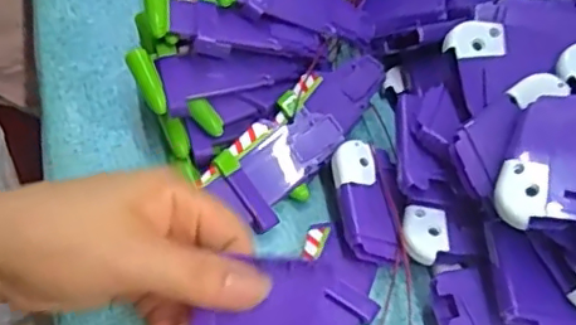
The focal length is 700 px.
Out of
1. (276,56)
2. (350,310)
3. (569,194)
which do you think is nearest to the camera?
(569,194)

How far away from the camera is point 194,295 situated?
0.903ft

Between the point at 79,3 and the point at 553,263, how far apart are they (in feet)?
1.006

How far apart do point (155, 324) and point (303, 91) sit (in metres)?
0.146

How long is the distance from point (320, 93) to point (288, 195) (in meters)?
0.058

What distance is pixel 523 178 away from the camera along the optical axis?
292 mm

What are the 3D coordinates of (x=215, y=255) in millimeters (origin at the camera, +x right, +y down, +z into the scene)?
(-30, 38, 285)

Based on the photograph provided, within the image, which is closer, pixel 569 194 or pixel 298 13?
pixel 569 194

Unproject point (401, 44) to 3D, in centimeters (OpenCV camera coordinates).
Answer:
(6.1, -6.3, 38.2)

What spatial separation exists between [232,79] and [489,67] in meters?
0.127

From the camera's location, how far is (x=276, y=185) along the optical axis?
35.1cm

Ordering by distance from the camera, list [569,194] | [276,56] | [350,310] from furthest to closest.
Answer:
[276,56]
[350,310]
[569,194]

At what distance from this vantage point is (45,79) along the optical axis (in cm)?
39.6

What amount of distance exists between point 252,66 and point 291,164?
2.30 inches

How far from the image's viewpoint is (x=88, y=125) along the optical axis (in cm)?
38.6

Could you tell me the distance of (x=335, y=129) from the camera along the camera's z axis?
35.8cm

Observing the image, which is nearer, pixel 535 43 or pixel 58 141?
pixel 535 43

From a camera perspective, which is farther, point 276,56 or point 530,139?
point 276,56

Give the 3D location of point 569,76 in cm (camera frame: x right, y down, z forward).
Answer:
(12.9, -3.9, 32.8)

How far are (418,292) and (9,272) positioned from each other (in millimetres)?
190

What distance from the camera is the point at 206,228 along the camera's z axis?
292 mm

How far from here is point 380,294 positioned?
1.102 ft

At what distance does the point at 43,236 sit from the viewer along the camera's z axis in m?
0.257
